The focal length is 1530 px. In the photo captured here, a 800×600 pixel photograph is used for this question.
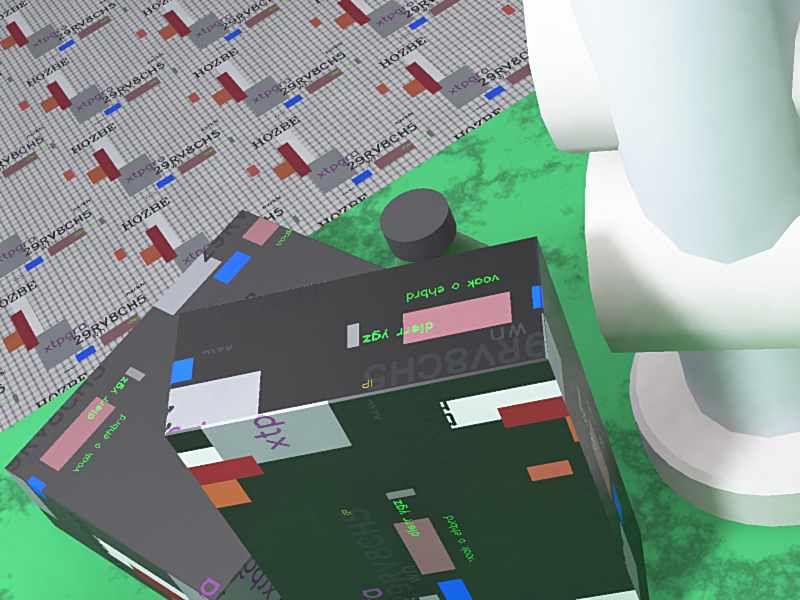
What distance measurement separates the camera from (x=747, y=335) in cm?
63.4

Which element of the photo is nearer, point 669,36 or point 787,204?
point 669,36

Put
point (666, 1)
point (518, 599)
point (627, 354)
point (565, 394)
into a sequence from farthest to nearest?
point (627, 354), point (518, 599), point (565, 394), point (666, 1)

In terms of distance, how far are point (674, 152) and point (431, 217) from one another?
0.114 metres

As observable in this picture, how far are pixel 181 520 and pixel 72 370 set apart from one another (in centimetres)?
146.4

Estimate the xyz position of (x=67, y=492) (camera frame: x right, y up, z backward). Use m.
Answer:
(-0.170, -0.099, -0.781)

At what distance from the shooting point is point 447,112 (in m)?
2.277

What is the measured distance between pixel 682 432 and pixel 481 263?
194 millimetres

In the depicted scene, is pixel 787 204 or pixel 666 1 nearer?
pixel 666 1

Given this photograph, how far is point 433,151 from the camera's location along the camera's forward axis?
7.322ft

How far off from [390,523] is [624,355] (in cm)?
23.3

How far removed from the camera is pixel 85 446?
79.8cm

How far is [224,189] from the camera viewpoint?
7.605 feet

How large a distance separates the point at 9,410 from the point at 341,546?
1612 mm

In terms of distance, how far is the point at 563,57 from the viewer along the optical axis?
56.4 cm

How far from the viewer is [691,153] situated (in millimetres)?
558

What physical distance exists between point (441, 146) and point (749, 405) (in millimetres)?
1569

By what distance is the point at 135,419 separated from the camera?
80.0 centimetres

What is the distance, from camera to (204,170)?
2.361 metres

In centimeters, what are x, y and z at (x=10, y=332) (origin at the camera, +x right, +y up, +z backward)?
(-57.6, -4.8, -225.7)

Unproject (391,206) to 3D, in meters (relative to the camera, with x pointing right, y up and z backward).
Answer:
(-0.004, 0.039, -0.644)

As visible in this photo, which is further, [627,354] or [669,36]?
[627,354]

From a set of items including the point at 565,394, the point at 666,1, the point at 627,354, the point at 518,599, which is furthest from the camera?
the point at 627,354
